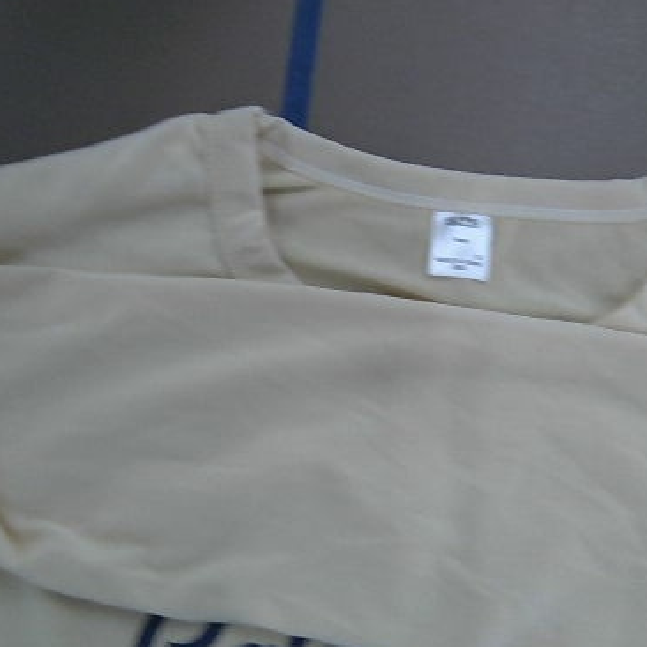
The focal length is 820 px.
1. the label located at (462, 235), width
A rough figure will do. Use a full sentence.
To fit around the label located at (462, 235), the fingers should spread 21 mm.
